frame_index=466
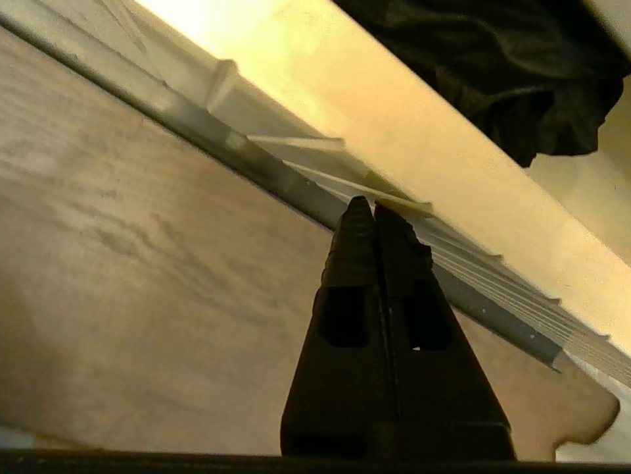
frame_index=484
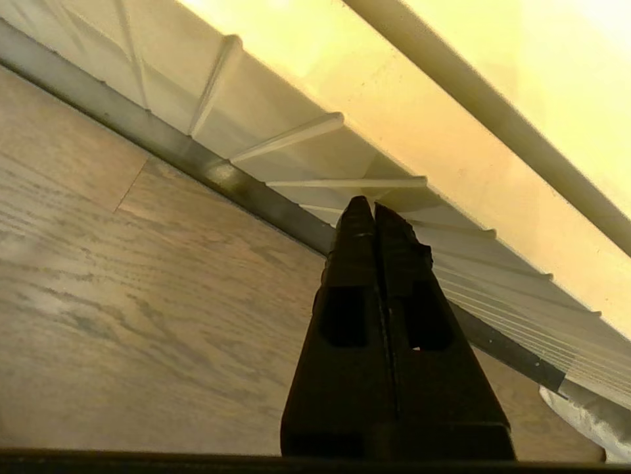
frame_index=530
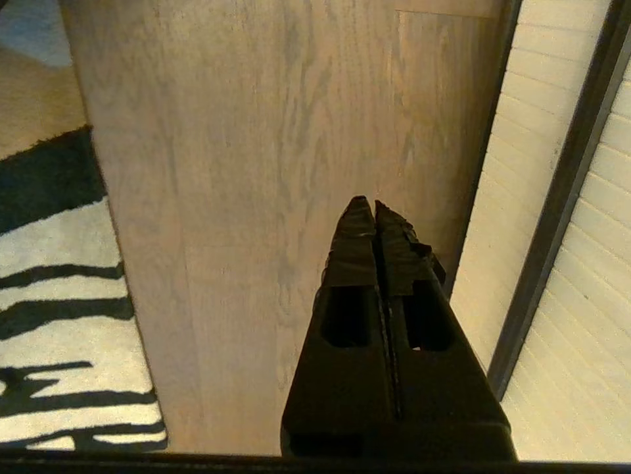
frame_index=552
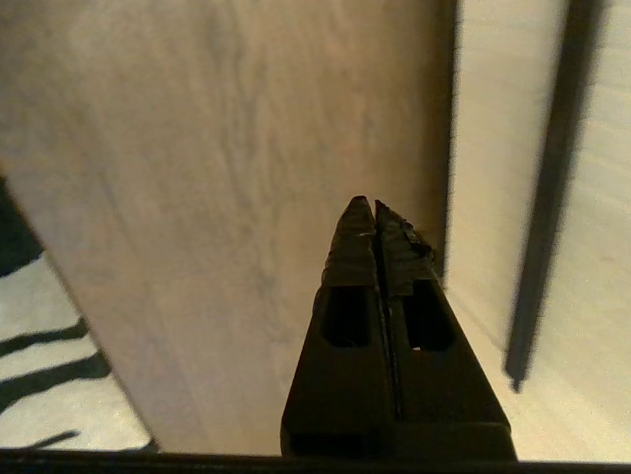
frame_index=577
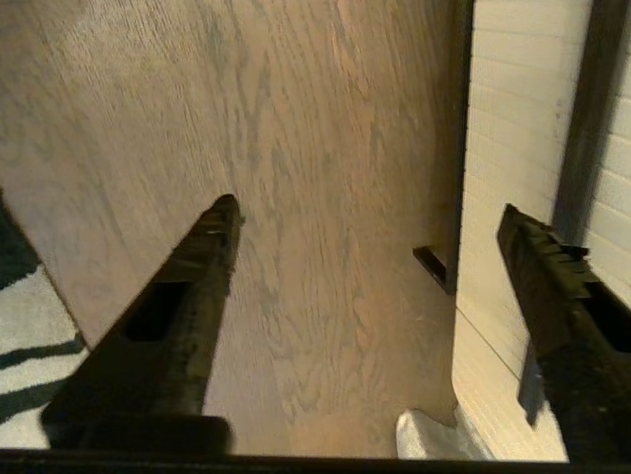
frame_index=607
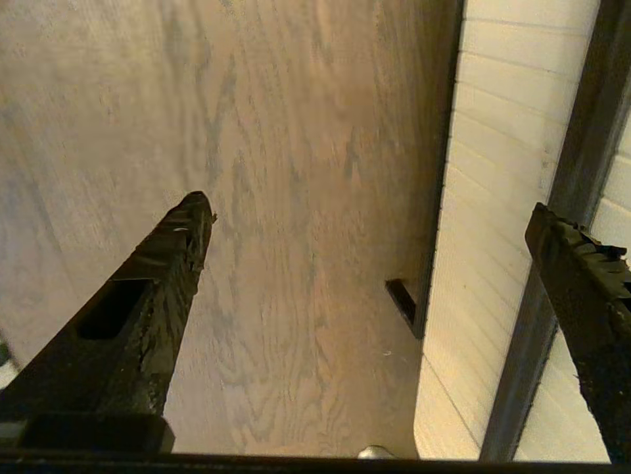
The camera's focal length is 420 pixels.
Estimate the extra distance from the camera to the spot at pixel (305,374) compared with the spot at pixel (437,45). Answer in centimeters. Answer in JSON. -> {"value_cm": 18}
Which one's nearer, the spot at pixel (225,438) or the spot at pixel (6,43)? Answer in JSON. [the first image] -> {"value": "spot at pixel (6,43)"}
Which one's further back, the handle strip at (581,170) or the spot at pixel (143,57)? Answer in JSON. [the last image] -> {"value": "spot at pixel (143,57)"}
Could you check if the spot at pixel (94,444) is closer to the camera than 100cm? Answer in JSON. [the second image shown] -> {"value": true}
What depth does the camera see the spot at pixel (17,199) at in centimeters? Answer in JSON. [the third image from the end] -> {"value_cm": 45}
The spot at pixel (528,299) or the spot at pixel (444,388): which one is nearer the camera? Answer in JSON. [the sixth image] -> {"value": "spot at pixel (528,299)"}
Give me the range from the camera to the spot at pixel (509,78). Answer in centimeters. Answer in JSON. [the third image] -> {"value_cm": 41}
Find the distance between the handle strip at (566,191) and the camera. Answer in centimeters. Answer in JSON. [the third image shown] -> {"value_cm": 31}
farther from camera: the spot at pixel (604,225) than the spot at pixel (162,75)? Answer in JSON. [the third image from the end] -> {"value": false}
